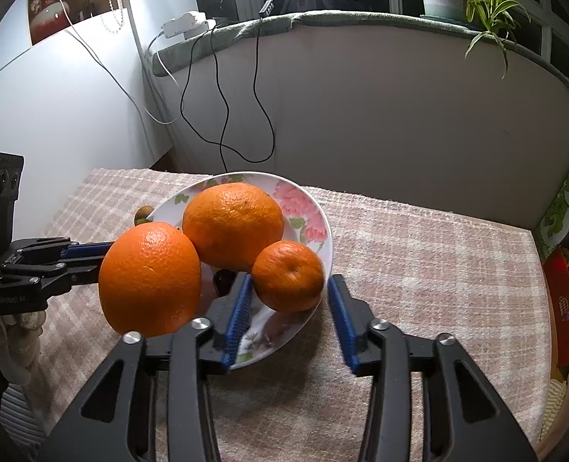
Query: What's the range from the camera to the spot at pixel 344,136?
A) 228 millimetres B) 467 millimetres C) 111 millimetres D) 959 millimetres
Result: B
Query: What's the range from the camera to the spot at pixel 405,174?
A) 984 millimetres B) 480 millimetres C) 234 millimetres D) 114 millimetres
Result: B
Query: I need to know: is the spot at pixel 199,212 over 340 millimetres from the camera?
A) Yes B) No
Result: B
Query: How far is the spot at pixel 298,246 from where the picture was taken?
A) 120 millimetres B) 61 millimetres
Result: A
